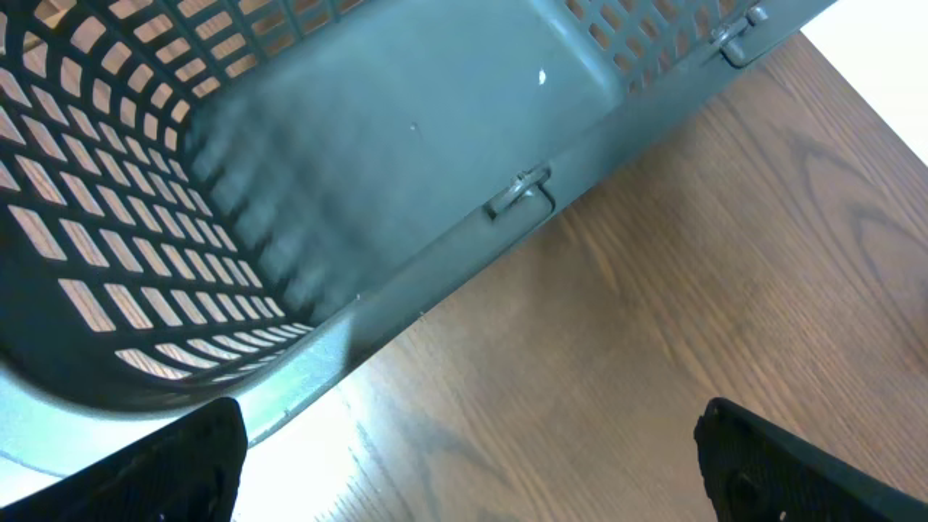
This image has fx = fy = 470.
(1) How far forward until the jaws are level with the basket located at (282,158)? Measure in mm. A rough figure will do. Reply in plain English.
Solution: The basket lies ahead of the gripper tips, along the gripper axis, by 357 millimeters.
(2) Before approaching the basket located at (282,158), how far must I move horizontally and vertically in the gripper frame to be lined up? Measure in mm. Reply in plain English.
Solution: Aligning the claw with the basket located at (282,158) in gripper coordinates takes 172 millimeters left and 32 millimeters down.
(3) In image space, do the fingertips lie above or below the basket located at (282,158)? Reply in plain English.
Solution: The fingertips appear below the basket located at (282,158) in the photo.
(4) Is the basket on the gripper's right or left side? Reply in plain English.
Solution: From the hand's current position, the basket is to the left.
